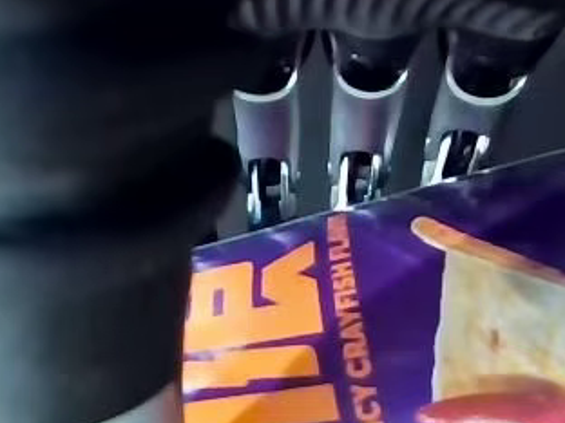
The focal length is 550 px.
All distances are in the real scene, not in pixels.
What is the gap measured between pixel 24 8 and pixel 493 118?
0.103m

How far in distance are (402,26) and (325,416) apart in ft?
0.189

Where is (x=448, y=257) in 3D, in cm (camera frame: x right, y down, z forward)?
(2.7, 0.8, 9.1)

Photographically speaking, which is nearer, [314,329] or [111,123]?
[111,123]

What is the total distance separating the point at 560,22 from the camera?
81mm

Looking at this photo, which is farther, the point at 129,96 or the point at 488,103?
the point at 488,103

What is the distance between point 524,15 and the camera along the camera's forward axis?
0.258ft

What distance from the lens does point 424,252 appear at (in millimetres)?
92

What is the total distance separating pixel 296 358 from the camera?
0.288 ft

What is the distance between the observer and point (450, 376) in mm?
85

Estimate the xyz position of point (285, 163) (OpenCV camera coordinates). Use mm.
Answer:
(1, -12, 152)

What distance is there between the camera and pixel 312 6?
69mm

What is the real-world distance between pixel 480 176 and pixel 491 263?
20 mm

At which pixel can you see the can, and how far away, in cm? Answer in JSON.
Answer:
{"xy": [511, 398], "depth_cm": 8.5}

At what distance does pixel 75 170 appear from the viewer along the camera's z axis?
1.89 inches

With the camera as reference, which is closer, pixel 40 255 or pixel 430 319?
pixel 40 255

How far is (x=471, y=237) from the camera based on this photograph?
93 millimetres

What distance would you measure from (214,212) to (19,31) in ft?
0.079
